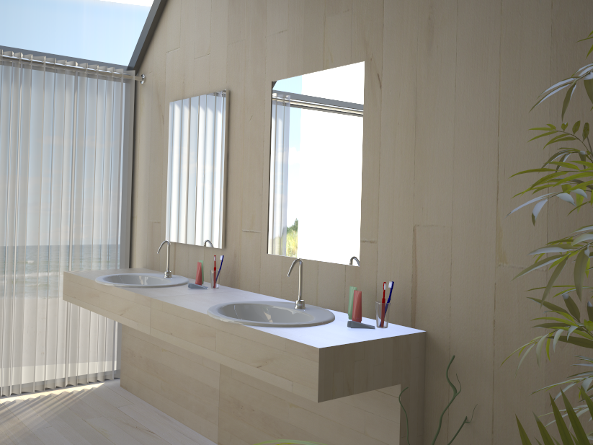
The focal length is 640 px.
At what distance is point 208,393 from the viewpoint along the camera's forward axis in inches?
133

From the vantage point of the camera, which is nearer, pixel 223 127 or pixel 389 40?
pixel 389 40

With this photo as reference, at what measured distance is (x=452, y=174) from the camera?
7.63ft

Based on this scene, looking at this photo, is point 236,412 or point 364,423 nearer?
point 364,423

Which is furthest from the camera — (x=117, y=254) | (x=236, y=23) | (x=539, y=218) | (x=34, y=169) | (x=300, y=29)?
(x=117, y=254)

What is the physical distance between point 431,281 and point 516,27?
0.94 m

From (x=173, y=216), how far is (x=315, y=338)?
6.32 feet

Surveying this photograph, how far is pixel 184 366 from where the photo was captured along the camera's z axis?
11.7ft

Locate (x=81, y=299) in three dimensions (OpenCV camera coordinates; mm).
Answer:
(-1257, 449, 3717)

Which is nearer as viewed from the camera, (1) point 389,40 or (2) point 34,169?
(1) point 389,40

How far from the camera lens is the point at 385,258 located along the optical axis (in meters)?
2.58

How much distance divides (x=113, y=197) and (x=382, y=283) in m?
2.31

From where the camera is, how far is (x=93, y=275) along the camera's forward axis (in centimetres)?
377

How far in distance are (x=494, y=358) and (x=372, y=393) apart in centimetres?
50

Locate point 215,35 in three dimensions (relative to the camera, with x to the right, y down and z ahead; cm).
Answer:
(-46, -106, 359)

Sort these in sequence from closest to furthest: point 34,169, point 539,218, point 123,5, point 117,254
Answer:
point 539,218 → point 34,169 → point 117,254 → point 123,5

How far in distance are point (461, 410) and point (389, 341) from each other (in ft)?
1.15

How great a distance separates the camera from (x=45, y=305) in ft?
13.0

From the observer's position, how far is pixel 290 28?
305cm

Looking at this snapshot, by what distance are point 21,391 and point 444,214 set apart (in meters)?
3.00

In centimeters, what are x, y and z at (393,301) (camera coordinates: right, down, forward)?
(38, 31, 254)

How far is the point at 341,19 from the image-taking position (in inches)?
109

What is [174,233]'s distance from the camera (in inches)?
154
